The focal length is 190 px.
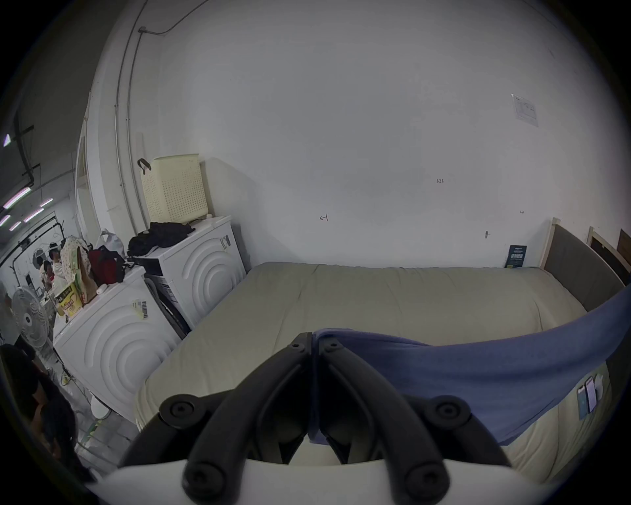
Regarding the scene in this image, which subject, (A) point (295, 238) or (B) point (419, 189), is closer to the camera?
(B) point (419, 189)

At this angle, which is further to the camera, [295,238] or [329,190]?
[295,238]

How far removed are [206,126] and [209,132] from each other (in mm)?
61

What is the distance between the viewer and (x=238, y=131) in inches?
37.52

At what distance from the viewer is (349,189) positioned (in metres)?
0.940

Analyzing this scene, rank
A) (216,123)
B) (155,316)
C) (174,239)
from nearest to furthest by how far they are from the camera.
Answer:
(155,316)
(174,239)
(216,123)

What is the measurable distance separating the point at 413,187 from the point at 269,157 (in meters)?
0.809

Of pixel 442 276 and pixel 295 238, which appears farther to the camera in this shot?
pixel 295 238

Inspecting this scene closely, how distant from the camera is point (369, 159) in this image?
840 millimetres

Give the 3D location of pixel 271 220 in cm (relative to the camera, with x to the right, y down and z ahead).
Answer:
(-28.3, -21.2, 117.0)

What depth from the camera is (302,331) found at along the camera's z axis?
25.65 inches

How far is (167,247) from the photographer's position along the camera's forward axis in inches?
29.64

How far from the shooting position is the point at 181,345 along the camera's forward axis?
0.595 m

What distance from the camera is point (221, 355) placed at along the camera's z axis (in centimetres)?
56.3

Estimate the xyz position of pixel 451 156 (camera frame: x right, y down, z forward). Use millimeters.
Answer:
(677, -481, 691)

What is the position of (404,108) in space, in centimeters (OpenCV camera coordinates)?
(43.0, -70.5, 66.2)

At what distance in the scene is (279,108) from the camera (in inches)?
32.67

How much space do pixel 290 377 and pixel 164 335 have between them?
955mm

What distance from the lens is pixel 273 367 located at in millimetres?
72

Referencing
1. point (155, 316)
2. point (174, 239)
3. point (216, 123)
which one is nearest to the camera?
point (155, 316)

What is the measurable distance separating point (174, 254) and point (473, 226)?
156.1 cm

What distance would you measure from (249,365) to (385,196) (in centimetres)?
96.2

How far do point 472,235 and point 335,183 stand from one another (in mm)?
838
